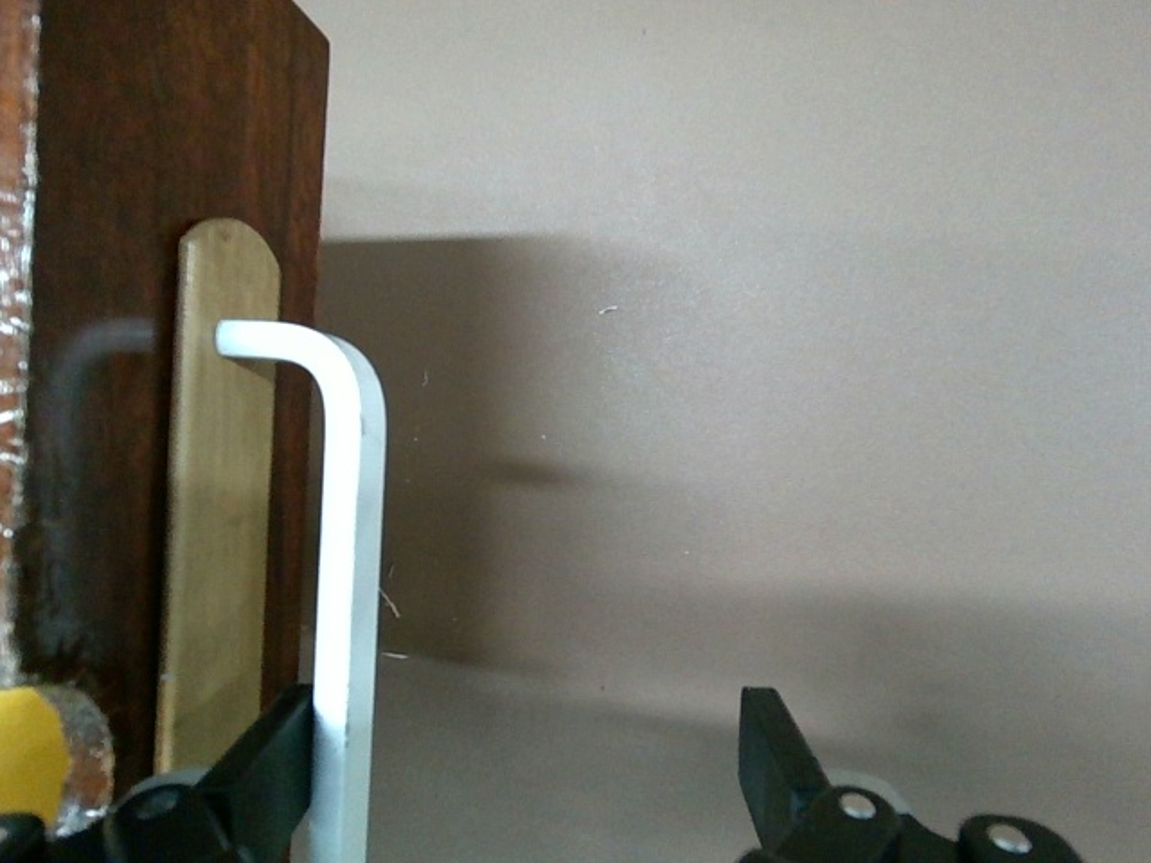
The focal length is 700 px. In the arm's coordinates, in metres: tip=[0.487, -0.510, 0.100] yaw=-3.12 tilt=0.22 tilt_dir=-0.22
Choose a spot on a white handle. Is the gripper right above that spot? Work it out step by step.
White handle: at (342, 594)
Going straight down, the gripper lands at: (616, 588)
Offset right in the picture: about -0.030 m
Offset up in the picture: about 0.033 m
Picture right, in the arm's axes = (cos(yaw), sin(yaw)) = (cos(-3.12), sin(-3.12)) = (-1.000, -0.022)
Picture up, in the arm's axes = (-sin(yaw), cos(yaw)) = (0.022, -1.000)
Move = offset right * picture right + offset up * picture up = -0.030 * (-1.000, -0.022) + 0.033 * (0.022, -1.000) = (0.031, -0.032) m
New position = tip + move = (0.487, -0.510) + (0.031, -0.032) = (0.518, -0.542) m
Distance to move = sqrt(0.031^2 + (-0.032)^2) = 0.045 m
Lined up (within 0.02 m)? 0.045 >= 0.02, so no
